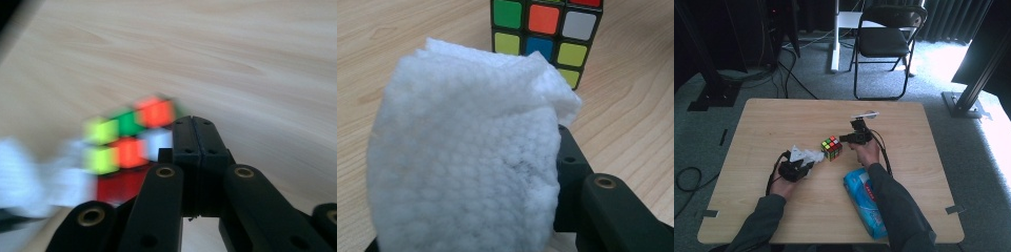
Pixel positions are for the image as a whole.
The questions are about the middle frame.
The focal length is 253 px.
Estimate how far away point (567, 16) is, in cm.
11.1
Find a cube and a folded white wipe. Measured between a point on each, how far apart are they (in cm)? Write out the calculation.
Cube: at (546, 32), depth: about 12.5 cm
Folded white wipe: at (463, 170), depth: about 6.8 cm
Difference in the image plane: about 6.8 cm
Depth difference = 12.5 - 6.8 = 5.7 cm
Total distance = sqrt(difference in the image plane^2 + depth difference^2) = sqrt(6.8^2 + 5.7^2) = 8.9 cm
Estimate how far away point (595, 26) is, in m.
0.113
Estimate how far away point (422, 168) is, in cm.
6.4
